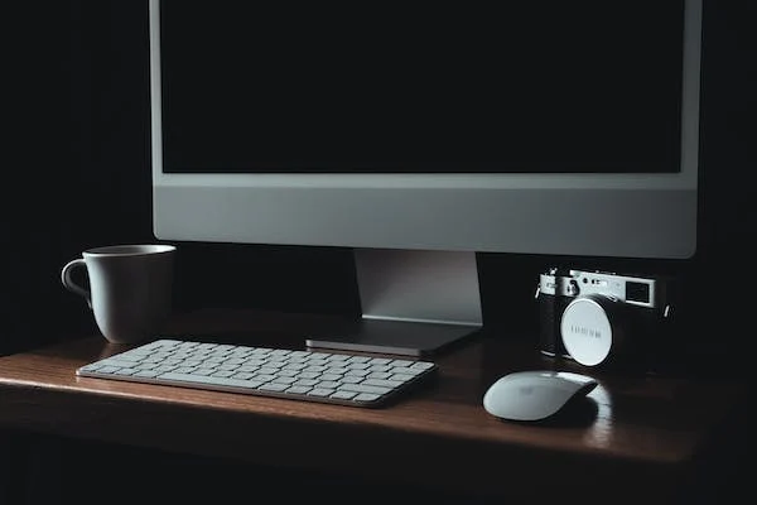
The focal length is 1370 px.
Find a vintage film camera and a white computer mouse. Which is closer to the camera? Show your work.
Vintage film camera: at (602, 316), depth ≈ 114.5 cm
White computer mouse: at (534, 394), depth ≈ 98.8 cm
Depths: 98.8 < 114.5
Closer: white computer mouse
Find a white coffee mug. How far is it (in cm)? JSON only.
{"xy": [126, 288], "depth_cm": 127.4}
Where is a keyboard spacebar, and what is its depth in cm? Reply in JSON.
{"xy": [211, 380], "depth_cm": 107.6}
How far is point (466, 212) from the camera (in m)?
1.197
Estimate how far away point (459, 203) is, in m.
1.200
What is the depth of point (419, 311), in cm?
133.4
